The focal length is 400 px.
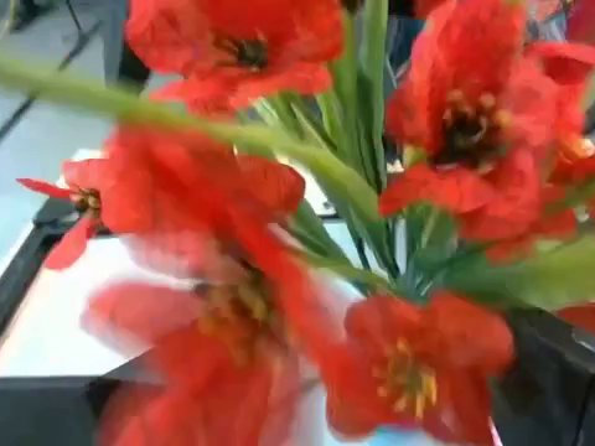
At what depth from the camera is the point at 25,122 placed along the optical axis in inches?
95.74

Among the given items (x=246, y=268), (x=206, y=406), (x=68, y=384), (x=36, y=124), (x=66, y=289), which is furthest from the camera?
(x=36, y=124)

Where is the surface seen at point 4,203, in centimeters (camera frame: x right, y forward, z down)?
(-131.3, 191.1, -8.6)

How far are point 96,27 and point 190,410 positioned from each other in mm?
3995

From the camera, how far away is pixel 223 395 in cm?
6.6

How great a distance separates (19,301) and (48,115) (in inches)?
97.59

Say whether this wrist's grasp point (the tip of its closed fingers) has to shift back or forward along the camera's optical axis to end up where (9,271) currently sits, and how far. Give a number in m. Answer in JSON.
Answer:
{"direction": "forward", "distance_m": 0.318}

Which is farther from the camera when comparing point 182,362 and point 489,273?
point 489,273

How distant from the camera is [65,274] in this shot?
436 mm

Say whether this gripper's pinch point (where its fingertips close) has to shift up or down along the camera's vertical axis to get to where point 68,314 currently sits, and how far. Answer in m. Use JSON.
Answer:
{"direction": "down", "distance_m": 0.067}

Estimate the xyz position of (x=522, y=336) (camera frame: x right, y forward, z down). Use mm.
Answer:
(42, 70, 21)

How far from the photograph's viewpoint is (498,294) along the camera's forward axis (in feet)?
0.298

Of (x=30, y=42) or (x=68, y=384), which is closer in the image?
(x=68, y=384)

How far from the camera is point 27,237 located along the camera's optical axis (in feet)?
1.526

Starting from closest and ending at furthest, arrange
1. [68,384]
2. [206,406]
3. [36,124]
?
[68,384] < [206,406] < [36,124]

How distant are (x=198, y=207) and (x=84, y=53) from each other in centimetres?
352.9

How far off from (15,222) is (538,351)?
7.042 feet

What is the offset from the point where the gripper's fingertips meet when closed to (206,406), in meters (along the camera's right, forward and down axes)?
(-0.033, -0.049, 0.007)

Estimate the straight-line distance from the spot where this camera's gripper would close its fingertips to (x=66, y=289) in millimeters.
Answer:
405

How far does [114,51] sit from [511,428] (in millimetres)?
187

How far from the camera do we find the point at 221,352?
0.223 ft

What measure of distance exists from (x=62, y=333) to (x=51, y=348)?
0.015 m

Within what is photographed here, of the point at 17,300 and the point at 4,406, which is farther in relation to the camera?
the point at 17,300

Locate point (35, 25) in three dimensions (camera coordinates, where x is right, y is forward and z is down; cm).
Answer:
(-213.7, 347.2, -162.0)

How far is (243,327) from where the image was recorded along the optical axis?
0.078 m

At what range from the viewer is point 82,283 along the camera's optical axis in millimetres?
426

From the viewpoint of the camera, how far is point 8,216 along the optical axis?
1845 millimetres
